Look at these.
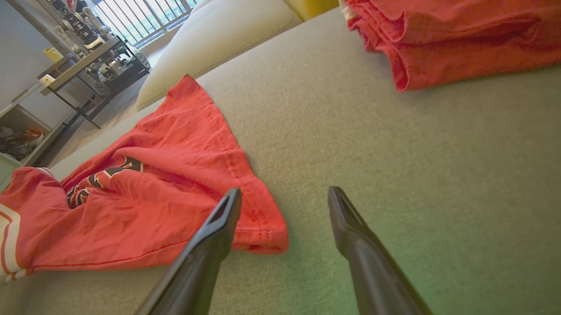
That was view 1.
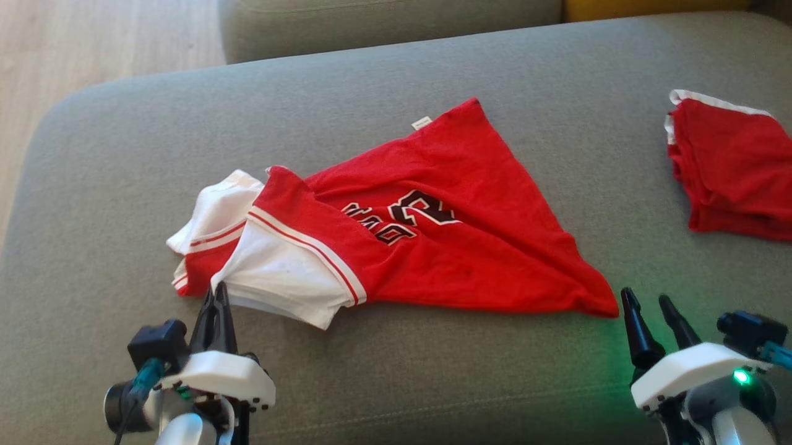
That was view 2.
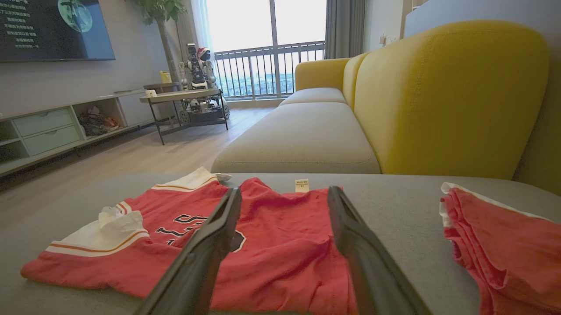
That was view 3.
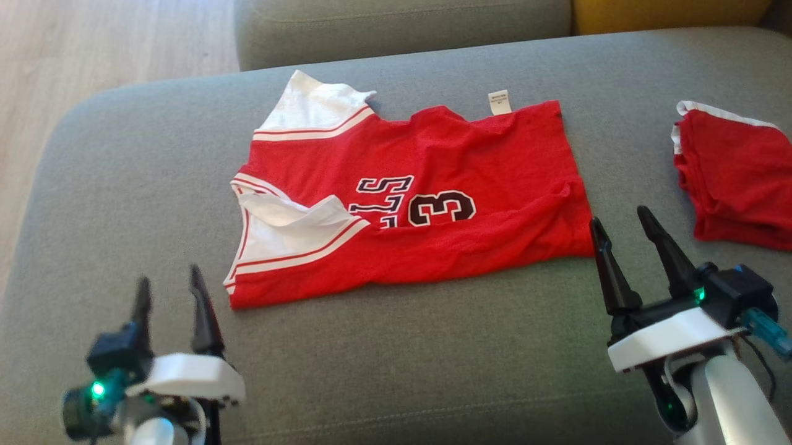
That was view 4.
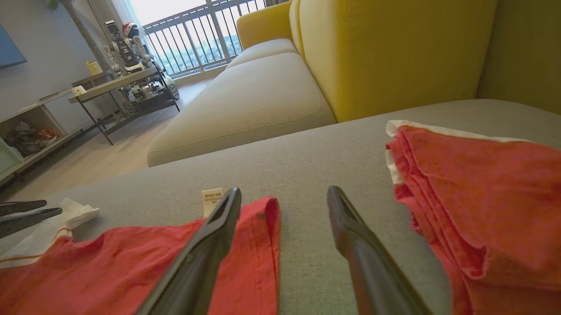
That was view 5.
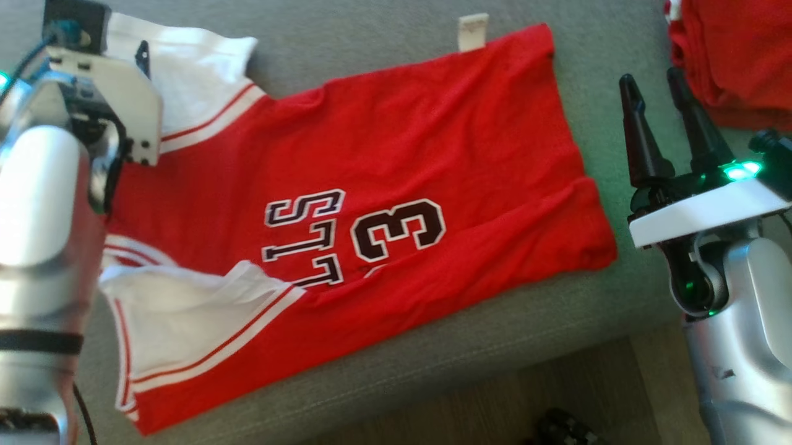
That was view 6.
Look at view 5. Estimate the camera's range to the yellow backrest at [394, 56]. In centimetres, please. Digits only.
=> 38.9
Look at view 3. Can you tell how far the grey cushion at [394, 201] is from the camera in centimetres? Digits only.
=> 35.5
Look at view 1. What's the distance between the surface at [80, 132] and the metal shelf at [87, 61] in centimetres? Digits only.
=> 77.8
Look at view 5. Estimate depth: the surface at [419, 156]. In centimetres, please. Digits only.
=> 16.8
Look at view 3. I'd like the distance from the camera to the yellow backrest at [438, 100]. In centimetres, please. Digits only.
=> 45.6
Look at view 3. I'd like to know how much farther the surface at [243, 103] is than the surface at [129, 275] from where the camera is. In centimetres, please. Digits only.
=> 344.0
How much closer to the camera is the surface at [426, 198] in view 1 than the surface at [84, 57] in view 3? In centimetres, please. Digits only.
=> 198.4
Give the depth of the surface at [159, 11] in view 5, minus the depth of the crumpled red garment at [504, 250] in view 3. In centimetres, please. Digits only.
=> 277.4
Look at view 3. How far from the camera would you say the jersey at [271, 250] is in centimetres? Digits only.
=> 23.7
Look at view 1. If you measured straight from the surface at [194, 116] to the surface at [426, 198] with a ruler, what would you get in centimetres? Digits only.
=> 23.2
